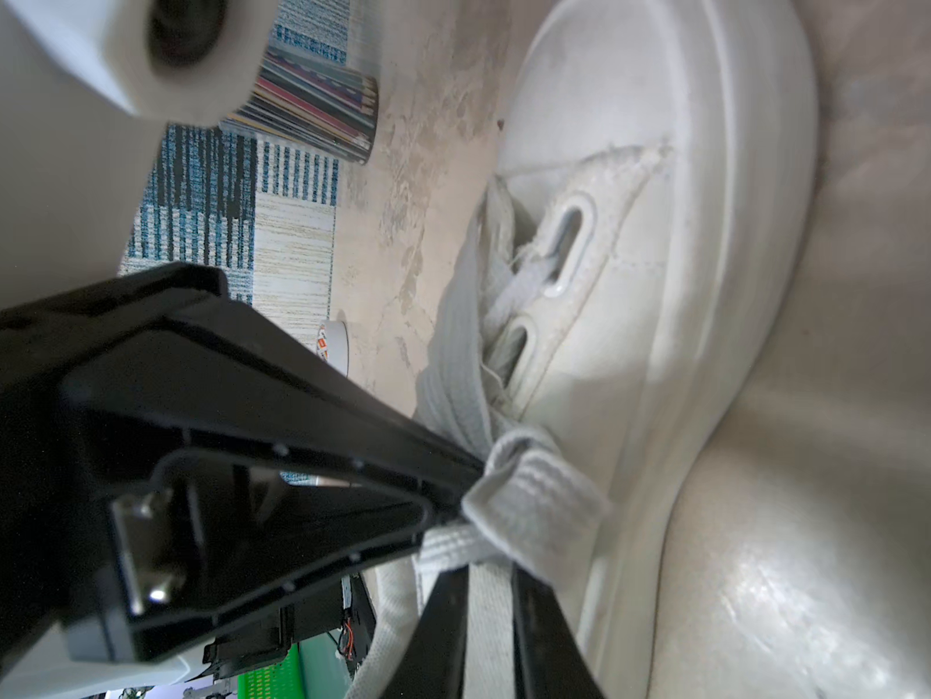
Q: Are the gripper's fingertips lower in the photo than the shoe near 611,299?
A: yes
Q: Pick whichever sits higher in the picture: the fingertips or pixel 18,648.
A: the fingertips
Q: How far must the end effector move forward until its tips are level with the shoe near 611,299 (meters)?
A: 0.022 m
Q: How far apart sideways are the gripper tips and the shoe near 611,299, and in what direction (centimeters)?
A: 2.8 cm to the right
